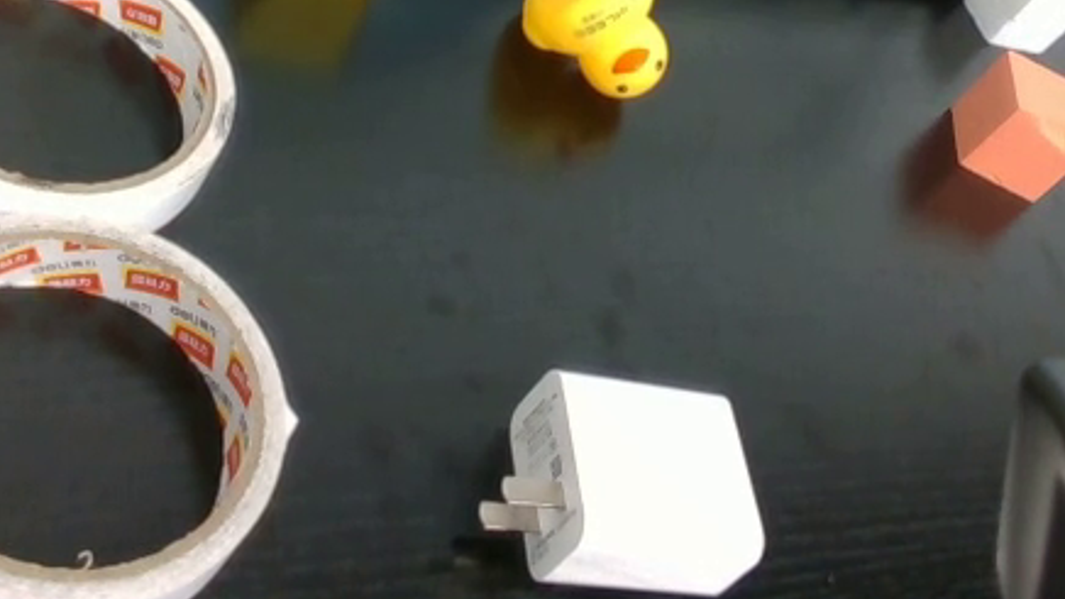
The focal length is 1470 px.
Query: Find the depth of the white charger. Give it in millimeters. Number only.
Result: 349
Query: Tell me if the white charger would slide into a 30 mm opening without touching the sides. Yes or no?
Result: No
